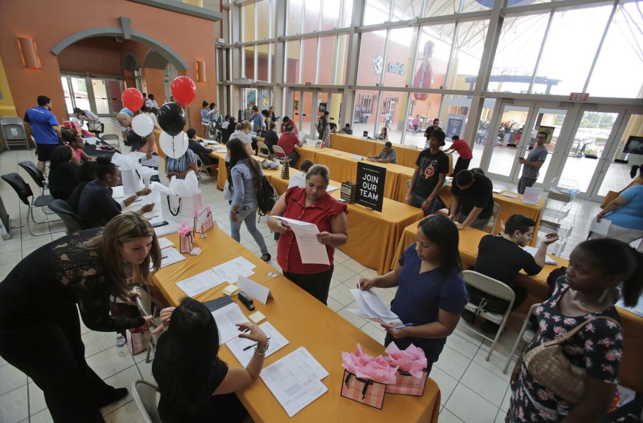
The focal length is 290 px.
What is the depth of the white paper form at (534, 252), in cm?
291.8
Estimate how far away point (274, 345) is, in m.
1.602
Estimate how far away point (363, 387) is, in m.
1.338
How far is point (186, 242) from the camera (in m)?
2.436
